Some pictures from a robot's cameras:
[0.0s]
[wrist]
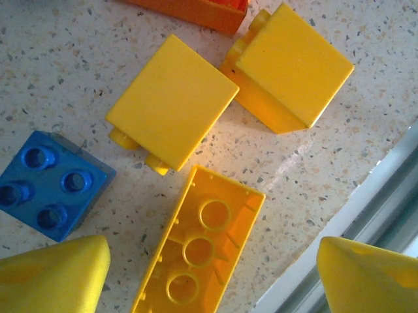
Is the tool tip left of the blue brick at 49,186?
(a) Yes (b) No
(b)
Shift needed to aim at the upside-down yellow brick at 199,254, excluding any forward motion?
0.5 centimetres to the left; 1.1 centimetres down
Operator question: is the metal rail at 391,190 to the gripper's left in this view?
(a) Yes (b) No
(b)
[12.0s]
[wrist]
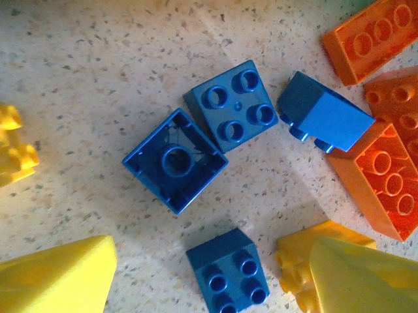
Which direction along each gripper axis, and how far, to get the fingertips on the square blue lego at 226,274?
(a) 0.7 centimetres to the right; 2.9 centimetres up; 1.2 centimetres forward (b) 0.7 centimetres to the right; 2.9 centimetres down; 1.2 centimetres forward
(b)
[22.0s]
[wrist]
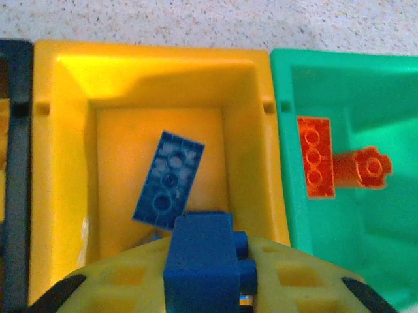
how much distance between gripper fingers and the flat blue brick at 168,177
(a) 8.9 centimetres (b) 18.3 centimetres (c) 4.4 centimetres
(a)
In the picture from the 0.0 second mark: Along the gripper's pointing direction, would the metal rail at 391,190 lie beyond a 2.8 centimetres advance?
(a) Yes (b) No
(a)
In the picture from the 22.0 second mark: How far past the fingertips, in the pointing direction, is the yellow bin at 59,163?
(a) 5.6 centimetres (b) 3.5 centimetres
(b)
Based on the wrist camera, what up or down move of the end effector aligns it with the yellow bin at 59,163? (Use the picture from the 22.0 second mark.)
1.6 centimetres up
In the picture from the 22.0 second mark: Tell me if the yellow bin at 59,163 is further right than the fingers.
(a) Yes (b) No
(b)
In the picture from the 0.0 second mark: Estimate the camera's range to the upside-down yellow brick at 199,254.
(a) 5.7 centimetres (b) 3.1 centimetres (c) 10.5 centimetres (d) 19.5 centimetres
(c)
